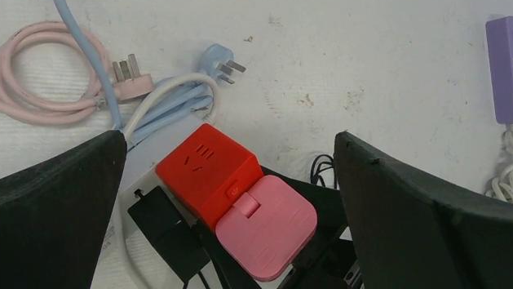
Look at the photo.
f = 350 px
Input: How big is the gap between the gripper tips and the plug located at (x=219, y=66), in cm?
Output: It measures 19.0 centimeters.
